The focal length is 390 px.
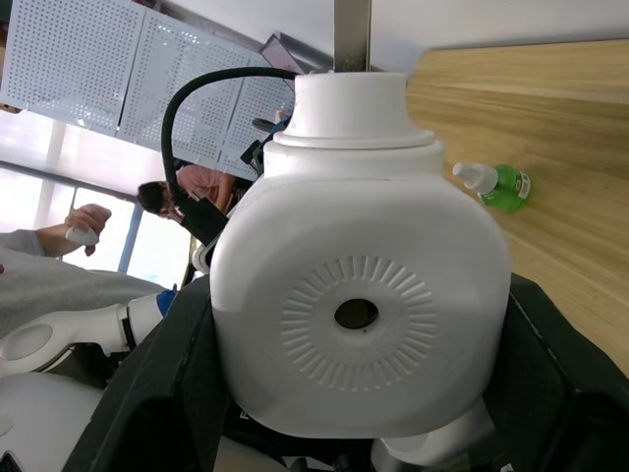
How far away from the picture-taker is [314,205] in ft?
0.213

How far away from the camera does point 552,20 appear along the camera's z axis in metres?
0.365

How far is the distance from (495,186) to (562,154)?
2.52 inches

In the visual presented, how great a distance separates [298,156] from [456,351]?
0.047 m

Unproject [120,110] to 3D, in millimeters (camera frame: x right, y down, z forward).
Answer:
(-671, -437, 1316)

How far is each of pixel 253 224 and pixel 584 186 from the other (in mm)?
359

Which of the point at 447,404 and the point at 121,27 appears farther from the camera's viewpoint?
the point at 121,27

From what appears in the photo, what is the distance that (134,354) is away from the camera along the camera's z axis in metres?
0.064

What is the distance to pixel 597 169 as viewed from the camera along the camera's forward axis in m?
0.320

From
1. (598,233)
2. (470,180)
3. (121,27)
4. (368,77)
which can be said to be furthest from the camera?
(121,27)

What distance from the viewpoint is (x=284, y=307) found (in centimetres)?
7.0

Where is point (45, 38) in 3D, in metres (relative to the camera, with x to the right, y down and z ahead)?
(-0.847, -0.625, 1.193)

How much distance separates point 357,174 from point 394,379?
41 millimetres

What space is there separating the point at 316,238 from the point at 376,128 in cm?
2.3

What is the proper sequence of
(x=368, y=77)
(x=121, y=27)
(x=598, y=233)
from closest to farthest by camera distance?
(x=368, y=77)
(x=598, y=233)
(x=121, y=27)

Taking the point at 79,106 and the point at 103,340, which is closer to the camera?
the point at 103,340

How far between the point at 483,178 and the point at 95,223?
0.866 metres

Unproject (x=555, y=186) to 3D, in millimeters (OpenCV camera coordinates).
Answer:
(224, -46, 350)

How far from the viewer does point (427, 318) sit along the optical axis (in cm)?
7.1

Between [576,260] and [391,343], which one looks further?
[576,260]

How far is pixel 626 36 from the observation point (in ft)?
1.101

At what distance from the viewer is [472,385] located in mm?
75

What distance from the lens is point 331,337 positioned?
74mm
